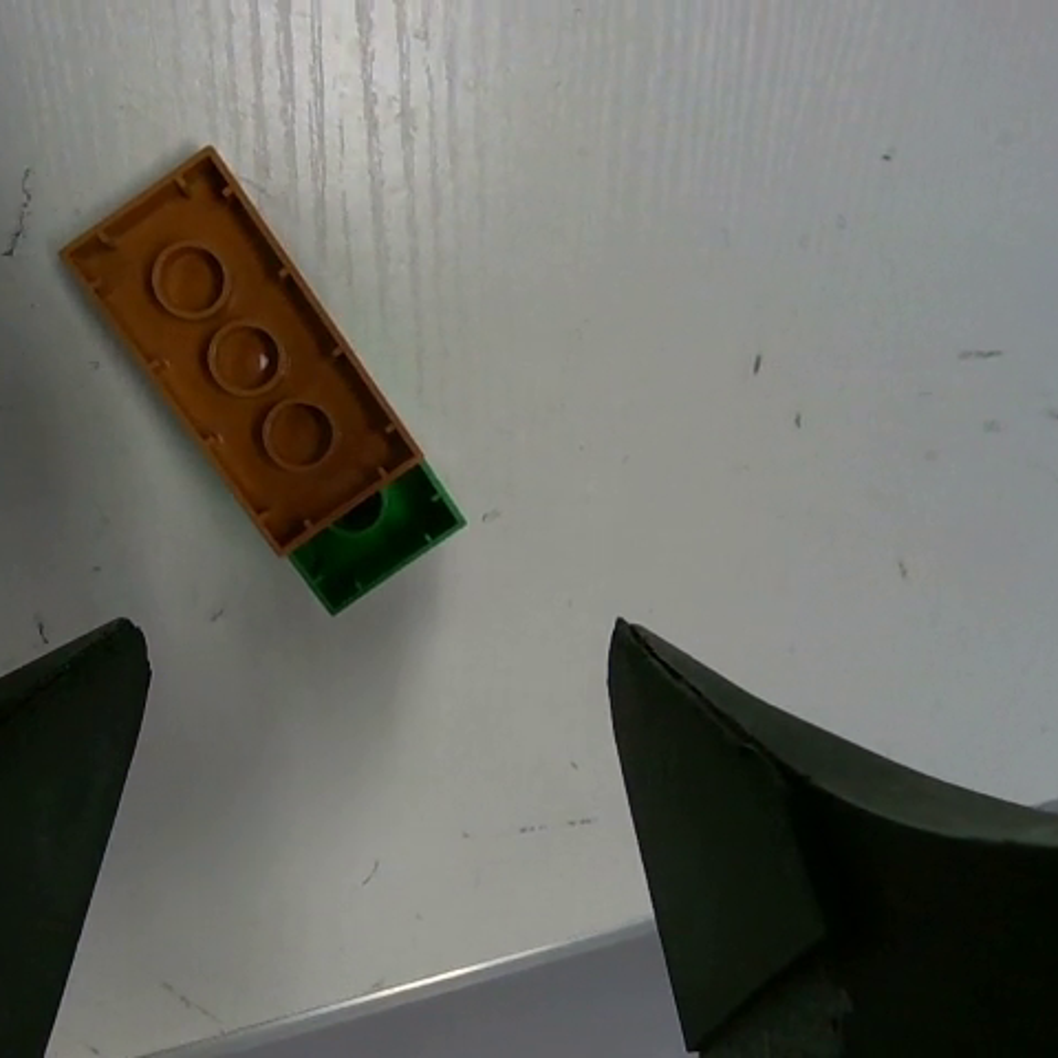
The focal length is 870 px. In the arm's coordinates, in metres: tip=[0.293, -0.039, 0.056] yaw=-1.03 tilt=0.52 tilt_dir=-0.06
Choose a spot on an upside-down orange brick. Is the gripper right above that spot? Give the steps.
Upside-down orange brick: at (258, 355)
Going straight down, the gripper lands at: (346, 583)
Offset right in the picture ≈ -0.012 m
Offset up in the picture ≈ 0.044 m
Picture right, in the arm's axes = (cos(yaw), sin(yaw)) = (cos(-1.03), sin(-1.03)) = (0.515, -0.857)
Picture up, in the arm's axes = (-sin(yaw), cos(yaw)) = (0.857, 0.515)
Move = offset right * picture right + offset up * picture up = -0.012 * (0.515, -0.857) + 0.044 * (0.857, 0.515) = (0.032, 0.033) m
Goal = tip + move = (0.293, -0.039) + (0.032, 0.033) = (0.325, -0.006) m
Distance to move = sqrt(0.032^2 + 0.033^2) = 0.046 m
Lined up (within 0.02 m)? 0.046 >= 0.02, so no
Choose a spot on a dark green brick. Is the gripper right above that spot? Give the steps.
Dark green brick: at (378, 541)
Going straight down, the gripper lands at: (346, 583)
Offset right in the picture ≈ 0.007 m
Offset up in the picture ≈ 0.009 m
Picture right, in the arm's axes = (cos(yaw), sin(yaw)) = (cos(-1.03), sin(-1.03)) = (0.515, -0.857)
Picture up, in the arm's axes = (-sin(yaw), cos(yaw)) = (0.857, 0.515)
Move = offset right * picture right + offset up * picture up = 0.007 * (0.515, -0.857) + 0.009 * (0.857, 0.515) = (0.011, -0.001) m
Goal = tip + move = (0.293, -0.039) + (0.011, -0.001) = (0.304, -0.040) m
Distance to move = sqrt(0.011^2 + (-0.001)^2) = 0.011 m
Lined up (within 0.02 m)? 0.011 < 0.02, so yes
